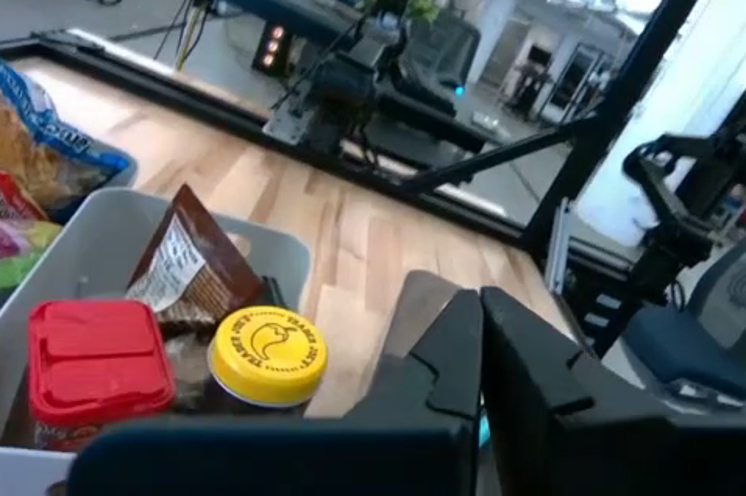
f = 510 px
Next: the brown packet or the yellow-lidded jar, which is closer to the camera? The yellow-lidded jar.
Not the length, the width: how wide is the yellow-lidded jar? 0.046 metres.
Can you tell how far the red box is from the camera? 0.189 metres.
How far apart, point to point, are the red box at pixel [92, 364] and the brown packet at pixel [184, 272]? 0.073 metres.
